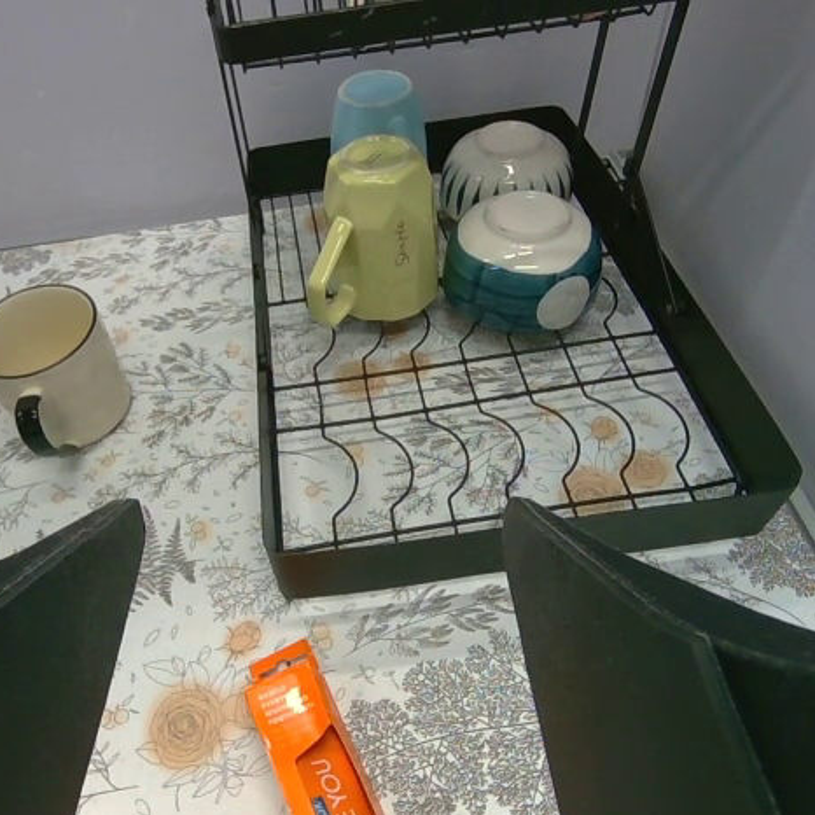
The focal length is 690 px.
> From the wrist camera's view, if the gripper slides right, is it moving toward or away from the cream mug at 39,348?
away from
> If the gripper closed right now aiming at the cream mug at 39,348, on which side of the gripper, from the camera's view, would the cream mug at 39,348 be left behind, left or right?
left
